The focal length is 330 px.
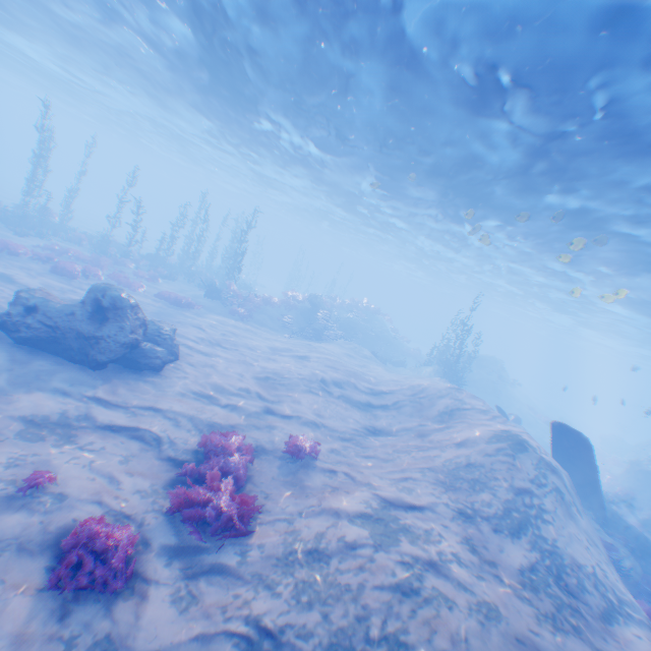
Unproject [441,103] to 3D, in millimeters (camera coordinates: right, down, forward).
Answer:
(4154, -7927, 11609)

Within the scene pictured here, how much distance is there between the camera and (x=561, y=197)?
14352 millimetres

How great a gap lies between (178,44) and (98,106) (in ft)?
101

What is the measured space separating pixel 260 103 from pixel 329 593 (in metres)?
21.2

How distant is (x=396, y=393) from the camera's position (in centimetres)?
1612

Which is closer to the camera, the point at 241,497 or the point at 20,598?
the point at 20,598

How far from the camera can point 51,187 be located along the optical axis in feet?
203

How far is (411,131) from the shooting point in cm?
1430

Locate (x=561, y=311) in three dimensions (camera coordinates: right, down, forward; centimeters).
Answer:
(2845, -165, 3916)

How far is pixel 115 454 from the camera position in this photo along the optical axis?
24.0 feet

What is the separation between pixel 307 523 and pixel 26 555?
456 cm

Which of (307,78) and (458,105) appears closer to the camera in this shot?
(458,105)

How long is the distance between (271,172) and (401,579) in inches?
1350

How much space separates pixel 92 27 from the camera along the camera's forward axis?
1775 cm

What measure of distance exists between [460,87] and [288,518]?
43.8 ft

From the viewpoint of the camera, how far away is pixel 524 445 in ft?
32.0

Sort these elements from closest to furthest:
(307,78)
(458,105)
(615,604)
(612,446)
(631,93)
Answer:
(615,604), (631,93), (458,105), (307,78), (612,446)

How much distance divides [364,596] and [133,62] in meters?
28.2

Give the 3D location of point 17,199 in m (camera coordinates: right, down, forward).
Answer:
(-31.79, -12.98, 33.62)

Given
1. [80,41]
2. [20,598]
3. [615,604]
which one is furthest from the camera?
[80,41]

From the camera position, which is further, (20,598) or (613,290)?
(613,290)

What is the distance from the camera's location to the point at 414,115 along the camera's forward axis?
13031 millimetres

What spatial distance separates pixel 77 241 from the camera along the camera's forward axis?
25125 mm
